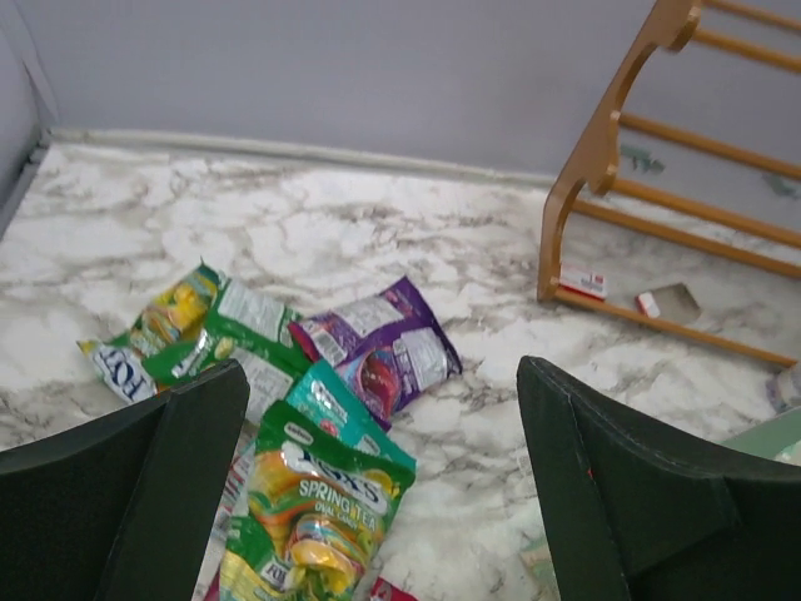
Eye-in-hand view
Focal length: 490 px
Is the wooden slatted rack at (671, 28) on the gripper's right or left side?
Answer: right
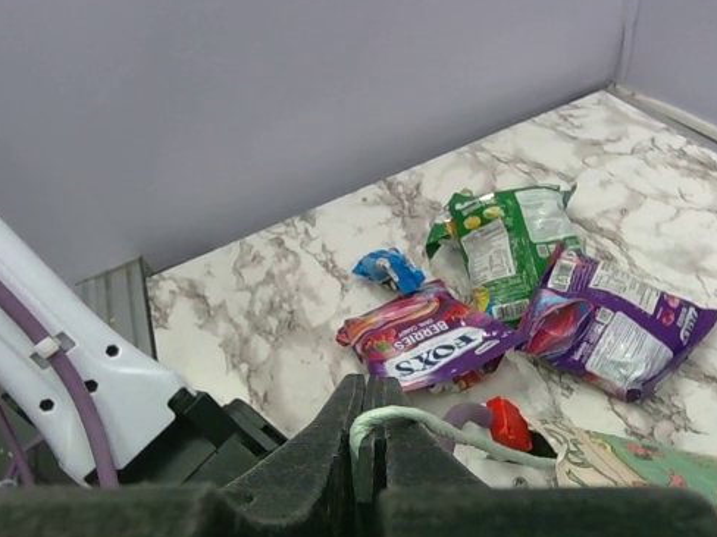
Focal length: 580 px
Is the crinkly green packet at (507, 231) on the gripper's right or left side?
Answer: right
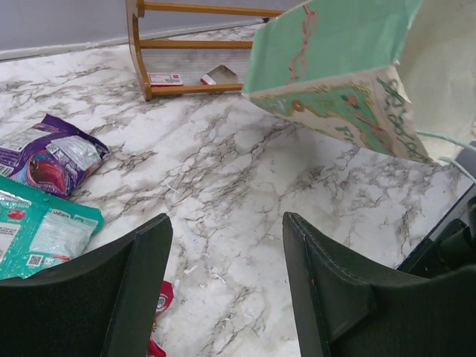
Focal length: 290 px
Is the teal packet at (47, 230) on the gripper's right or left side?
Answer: left
